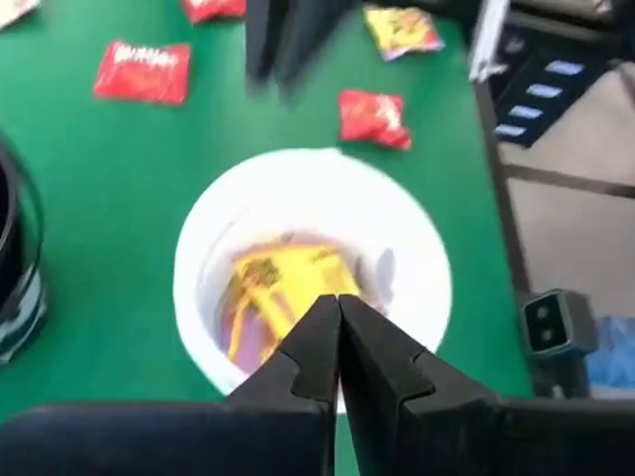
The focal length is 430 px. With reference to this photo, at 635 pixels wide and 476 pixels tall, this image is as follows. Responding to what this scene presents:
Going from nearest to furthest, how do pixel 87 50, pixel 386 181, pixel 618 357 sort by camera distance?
pixel 386 181, pixel 87 50, pixel 618 357

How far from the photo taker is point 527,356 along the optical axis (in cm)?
35.3

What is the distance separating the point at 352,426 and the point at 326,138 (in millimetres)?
361

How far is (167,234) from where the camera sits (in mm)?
339

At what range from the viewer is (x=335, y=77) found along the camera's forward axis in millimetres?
463

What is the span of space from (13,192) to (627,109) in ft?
8.019

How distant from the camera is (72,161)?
351mm

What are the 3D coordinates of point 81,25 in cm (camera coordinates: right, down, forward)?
(-23.9, -21.5, 42.4)

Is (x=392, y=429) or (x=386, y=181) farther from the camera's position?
(x=386, y=181)

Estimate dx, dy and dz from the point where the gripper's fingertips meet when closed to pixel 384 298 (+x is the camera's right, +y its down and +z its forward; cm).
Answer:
(3.9, 2.1, 18.2)

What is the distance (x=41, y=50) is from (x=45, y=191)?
163mm

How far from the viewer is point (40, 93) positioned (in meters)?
0.376

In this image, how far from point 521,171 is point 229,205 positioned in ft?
5.382

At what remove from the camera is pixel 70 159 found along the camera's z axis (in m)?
0.351

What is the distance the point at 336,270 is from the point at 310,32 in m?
0.169

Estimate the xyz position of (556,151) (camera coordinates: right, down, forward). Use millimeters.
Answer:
(958, -348, 1748)

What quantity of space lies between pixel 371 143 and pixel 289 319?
0.236 metres

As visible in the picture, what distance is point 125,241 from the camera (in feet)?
1.079

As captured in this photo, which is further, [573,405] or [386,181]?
[386,181]

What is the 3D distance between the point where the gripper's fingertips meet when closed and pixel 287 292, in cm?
15.5

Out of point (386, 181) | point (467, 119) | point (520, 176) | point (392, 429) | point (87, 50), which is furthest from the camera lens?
point (520, 176)

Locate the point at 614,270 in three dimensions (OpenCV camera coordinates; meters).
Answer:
(1.035, 0.113, 1.519)

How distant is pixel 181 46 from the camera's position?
1.416 ft

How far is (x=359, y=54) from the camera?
489 millimetres

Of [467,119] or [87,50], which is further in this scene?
[467,119]

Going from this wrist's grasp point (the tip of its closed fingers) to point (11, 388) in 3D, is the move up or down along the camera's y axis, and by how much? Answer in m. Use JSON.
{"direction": "down", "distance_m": 0.077}

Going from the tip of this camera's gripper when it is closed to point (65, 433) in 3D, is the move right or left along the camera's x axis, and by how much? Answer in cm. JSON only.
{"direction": "left", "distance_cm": 2.7}
